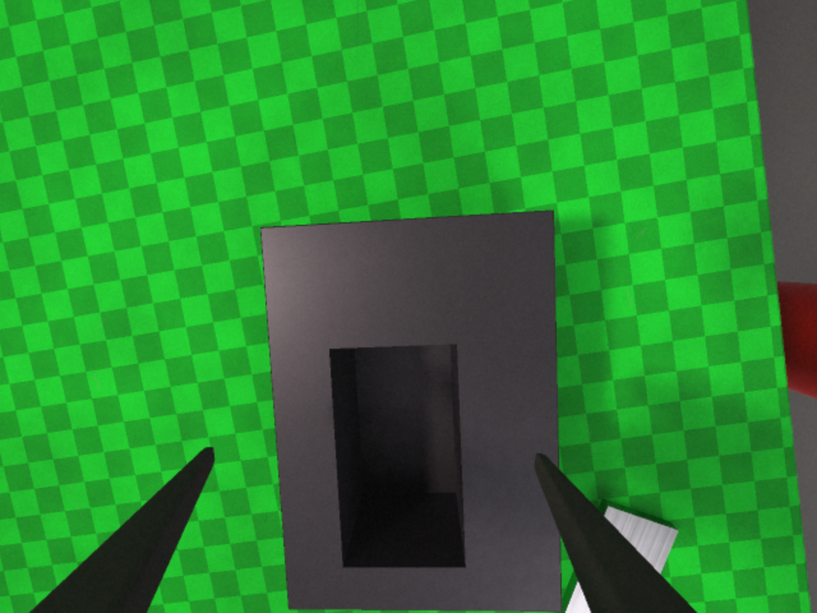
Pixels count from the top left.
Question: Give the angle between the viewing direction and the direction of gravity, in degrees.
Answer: 6

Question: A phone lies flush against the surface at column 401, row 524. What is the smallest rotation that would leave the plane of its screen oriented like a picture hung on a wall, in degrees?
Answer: 0

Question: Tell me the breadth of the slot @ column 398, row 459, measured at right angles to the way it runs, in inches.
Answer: 1.8

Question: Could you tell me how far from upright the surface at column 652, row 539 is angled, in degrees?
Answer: 90

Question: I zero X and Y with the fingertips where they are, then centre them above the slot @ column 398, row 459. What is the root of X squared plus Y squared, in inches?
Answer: 0.7

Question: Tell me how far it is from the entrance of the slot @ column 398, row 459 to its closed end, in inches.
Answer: 2.3

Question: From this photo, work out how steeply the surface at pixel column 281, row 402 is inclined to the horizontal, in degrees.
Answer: 1

